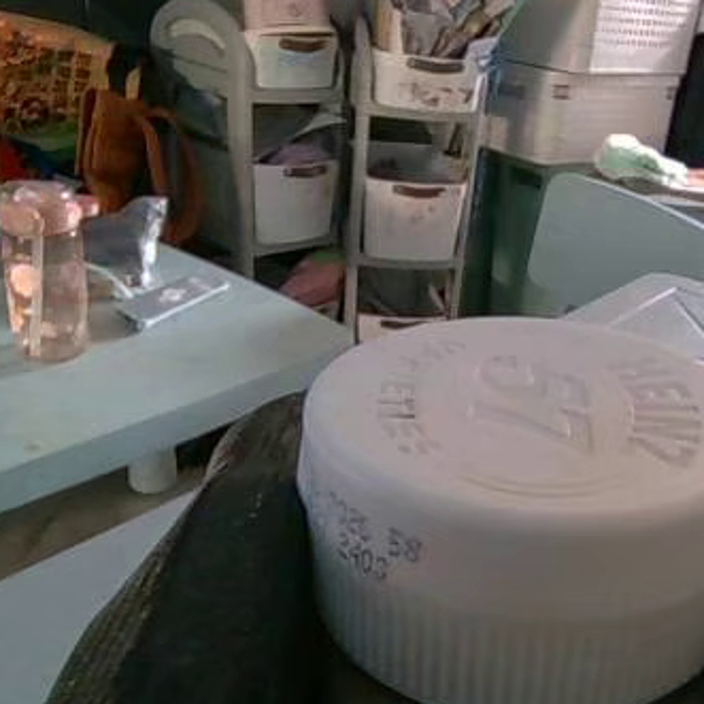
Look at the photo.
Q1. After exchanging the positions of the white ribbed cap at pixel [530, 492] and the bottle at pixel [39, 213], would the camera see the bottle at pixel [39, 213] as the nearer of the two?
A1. Yes

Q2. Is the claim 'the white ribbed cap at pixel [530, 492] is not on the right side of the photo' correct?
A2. No

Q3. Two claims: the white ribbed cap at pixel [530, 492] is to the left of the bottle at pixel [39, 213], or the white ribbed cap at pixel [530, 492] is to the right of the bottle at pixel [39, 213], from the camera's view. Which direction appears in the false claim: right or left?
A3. Left

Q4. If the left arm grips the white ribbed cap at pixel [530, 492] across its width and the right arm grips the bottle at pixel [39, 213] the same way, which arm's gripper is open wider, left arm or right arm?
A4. Right arm

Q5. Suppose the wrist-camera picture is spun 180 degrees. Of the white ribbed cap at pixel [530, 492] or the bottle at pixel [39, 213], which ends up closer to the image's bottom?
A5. The bottle

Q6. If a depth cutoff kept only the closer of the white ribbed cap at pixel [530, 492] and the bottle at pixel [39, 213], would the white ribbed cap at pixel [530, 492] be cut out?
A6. No

